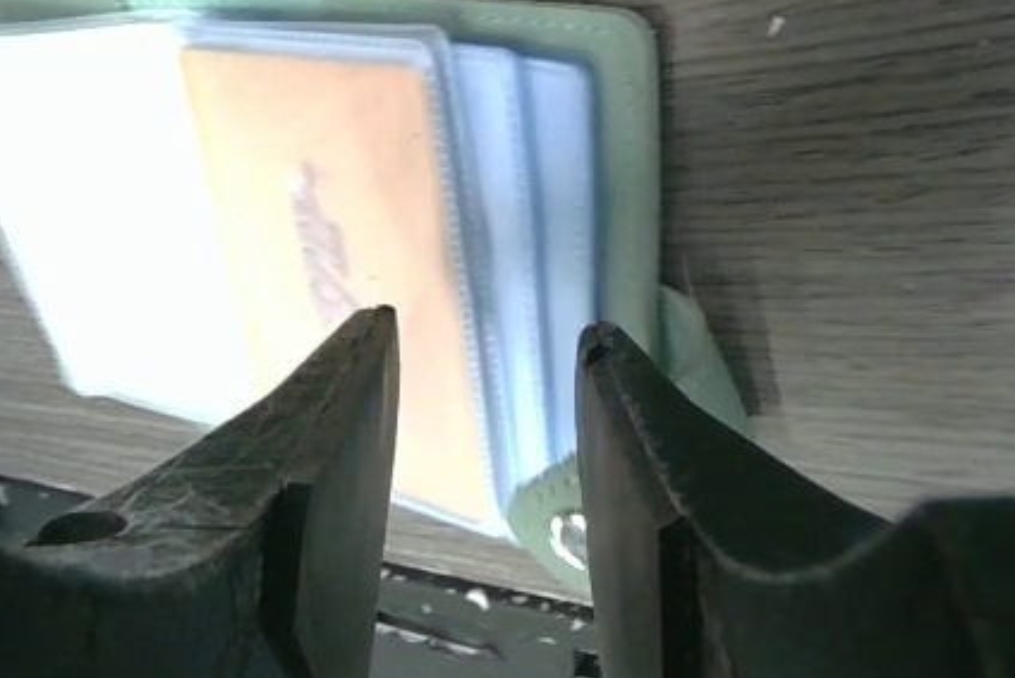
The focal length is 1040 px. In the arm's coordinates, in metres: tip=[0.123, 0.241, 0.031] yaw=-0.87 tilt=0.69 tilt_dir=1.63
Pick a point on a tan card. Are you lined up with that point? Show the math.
Tan card: pixel (317, 128)
Where the gripper would land, going straight down: (538, 298)
Offset right in the image: about -0.041 m
Offset up in the image: about 0.020 m
Image right, in the arm's axes = (cos(yaw), sin(yaw)) = (cos(-0.87), sin(-0.87)) = (0.645, -0.764)
Image up, in the arm's axes = (-sin(yaw), cos(yaw)) = (0.764, 0.645)
Move = offset right * image right + offset up * image up = -0.041 * (0.645, -0.764) + 0.020 * (0.764, 0.645) = (-0.011, 0.044) m
Goal = tip + move = (0.123, 0.241) + (-0.011, 0.044) = (0.112, 0.285) m
Length of the move = sqrt((-0.011)^2 + 0.044^2) = 0.045 m
Lined up (within 0.02 m)? 0.045 >= 0.02, so no
